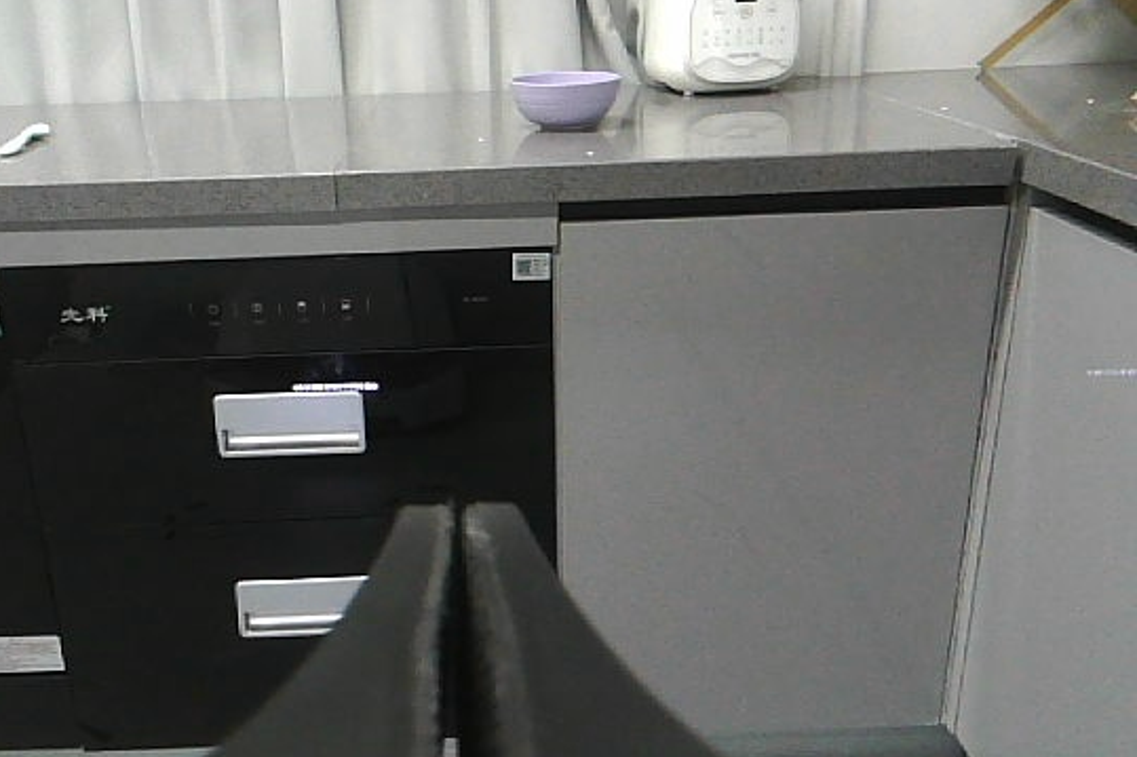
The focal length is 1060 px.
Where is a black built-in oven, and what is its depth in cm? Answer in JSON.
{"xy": [235, 418], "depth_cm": 117.7}
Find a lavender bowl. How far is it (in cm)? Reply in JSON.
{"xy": [568, 100], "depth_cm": 121.5}
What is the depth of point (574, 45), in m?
1.649
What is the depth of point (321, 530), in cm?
122.7
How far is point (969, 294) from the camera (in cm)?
111.7
